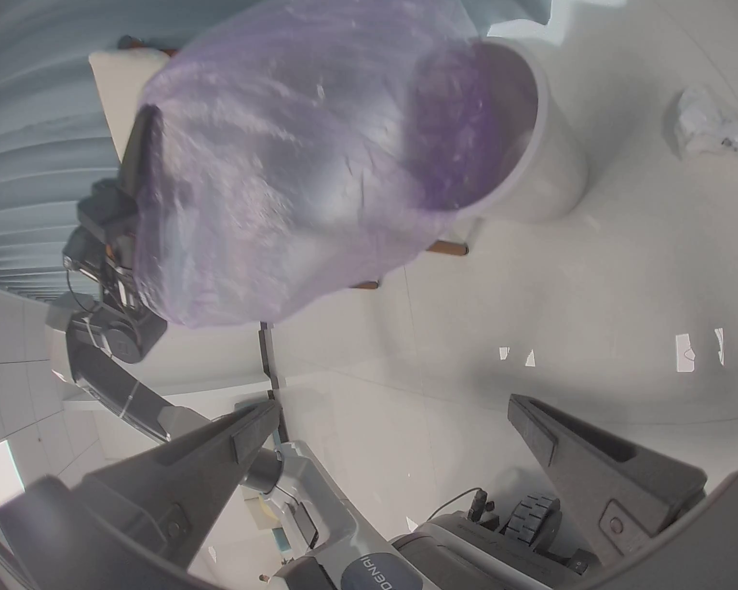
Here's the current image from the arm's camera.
Q1. So how much further back is the surface at (x=461, y=338) than the surface at (x=491, y=305), then? No need to be exact.
A1. 7 centimeters

Q2. What's the as-the-crow-flies distance from the surface at (x=621, y=374) to the surface at (x=461, y=338)? No need to be exact.
A2. 33 centimeters

Q3. camera to the surface at (x=445, y=269) distance pls
No need to be exact.
A3. 57 centimeters

Q4. Could you figure out which of the surface at (x=564, y=321) and the surface at (x=316, y=480) is farther away?
A4. the surface at (x=316, y=480)

Q5. Estimate how far from the lens the surface at (x=450, y=438) is. No need to be exact.
A5. 59 centimeters

Q6. Judging from the image, how far is the surface at (x=564, y=321) from the surface at (x=491, y=305)? No need to be exact.
A6. 15 centimeters

